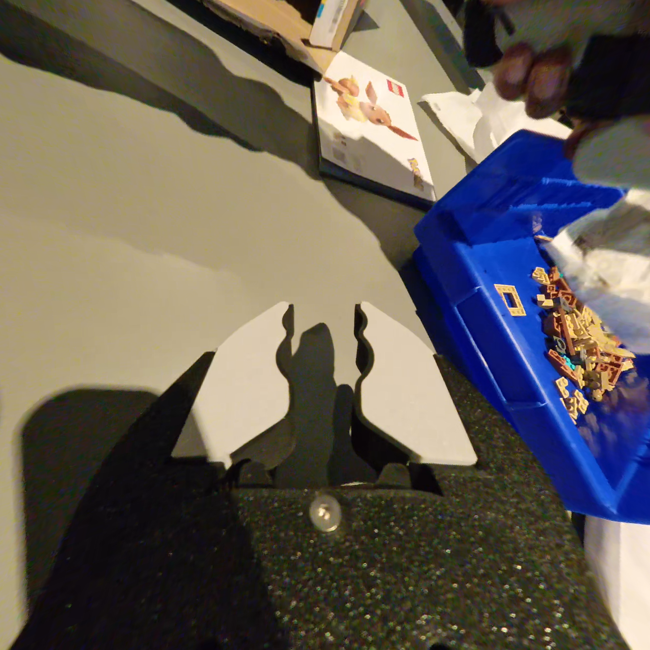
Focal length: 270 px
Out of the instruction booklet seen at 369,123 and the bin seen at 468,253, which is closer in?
bin

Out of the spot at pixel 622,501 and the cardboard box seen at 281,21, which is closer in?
spot at pixel 622,501

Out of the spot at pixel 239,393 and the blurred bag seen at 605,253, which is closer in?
spot at pixel 239,393

